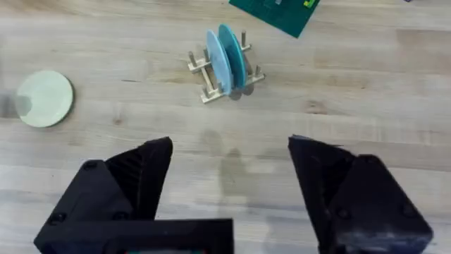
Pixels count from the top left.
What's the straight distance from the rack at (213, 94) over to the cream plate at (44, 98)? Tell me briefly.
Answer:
It's about 13.3 in.
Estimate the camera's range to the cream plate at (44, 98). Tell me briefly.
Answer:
20.1 in, roughly.
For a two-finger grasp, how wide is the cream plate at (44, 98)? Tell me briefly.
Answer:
Roughly 5.0 in.
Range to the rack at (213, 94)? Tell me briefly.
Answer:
About 19.2 in from the camera.
